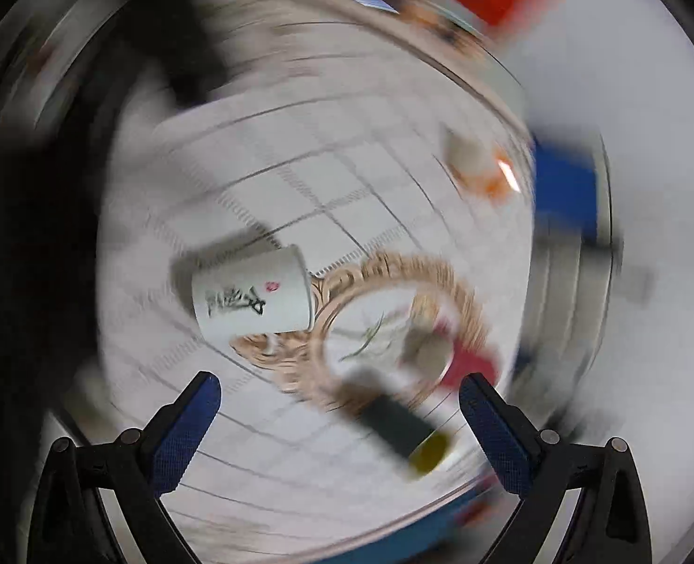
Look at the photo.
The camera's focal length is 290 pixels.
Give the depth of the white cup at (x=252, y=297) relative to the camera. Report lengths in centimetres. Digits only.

19.9

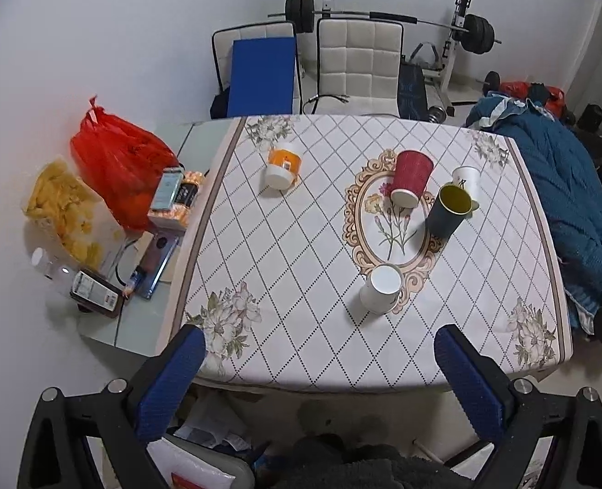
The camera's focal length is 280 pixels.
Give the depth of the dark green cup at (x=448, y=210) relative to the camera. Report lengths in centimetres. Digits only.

45.5

